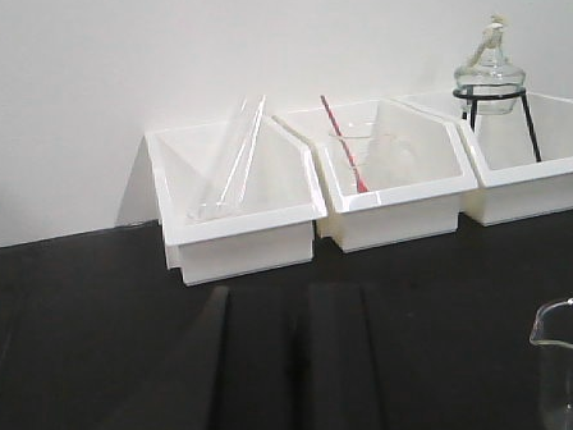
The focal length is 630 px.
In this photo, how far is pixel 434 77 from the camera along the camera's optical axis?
0.83 metres

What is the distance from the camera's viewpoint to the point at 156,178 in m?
0.59

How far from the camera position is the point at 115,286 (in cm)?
62.7

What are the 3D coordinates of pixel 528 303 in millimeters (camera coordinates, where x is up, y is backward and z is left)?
(-73, -524, -199)

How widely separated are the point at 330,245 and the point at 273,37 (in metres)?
0.28

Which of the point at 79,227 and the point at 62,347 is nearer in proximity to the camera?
the point at 62,347

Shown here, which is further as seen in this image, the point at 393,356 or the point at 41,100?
the point at 41,100

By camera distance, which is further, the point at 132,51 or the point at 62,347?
the point at 132,51

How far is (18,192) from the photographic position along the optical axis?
74.3cm

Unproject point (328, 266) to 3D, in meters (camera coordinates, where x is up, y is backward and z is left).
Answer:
(-0.050, -0.620, -0.041)

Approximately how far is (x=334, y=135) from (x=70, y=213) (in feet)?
1.11

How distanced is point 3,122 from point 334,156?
1.273 ft

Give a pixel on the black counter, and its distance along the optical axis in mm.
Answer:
[28,326], 568 mm

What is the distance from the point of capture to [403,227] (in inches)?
25.49

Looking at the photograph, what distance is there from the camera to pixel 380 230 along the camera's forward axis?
0.64m

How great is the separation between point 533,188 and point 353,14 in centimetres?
30.6

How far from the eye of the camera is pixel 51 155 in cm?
73.9

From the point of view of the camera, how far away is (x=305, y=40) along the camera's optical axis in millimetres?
770
